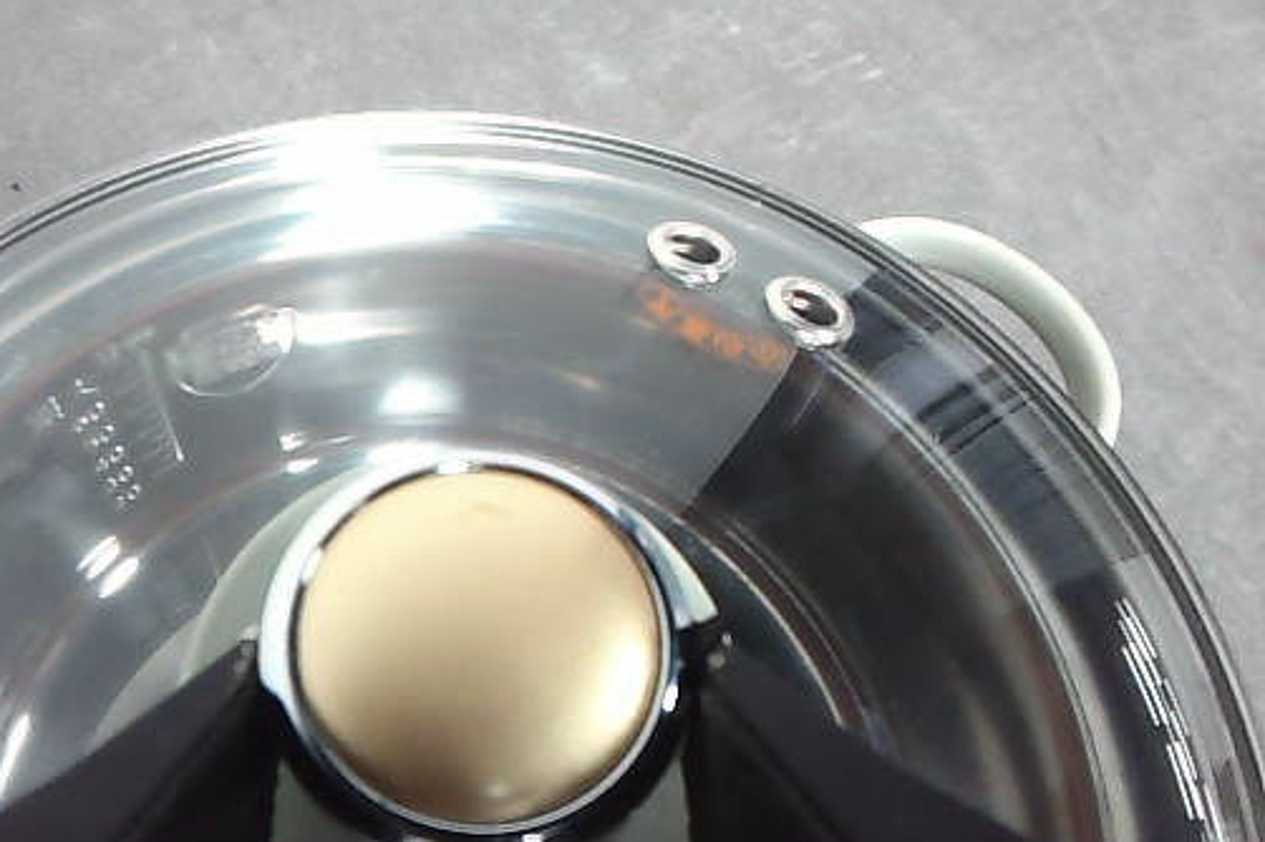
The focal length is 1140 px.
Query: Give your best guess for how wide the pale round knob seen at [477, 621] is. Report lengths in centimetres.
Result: 3.5 cm.
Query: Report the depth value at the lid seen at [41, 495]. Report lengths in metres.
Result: 0.185 m.
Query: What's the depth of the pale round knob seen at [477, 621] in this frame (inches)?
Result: 4.3 in.
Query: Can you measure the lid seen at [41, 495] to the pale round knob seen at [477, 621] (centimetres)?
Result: 10.3 cm.
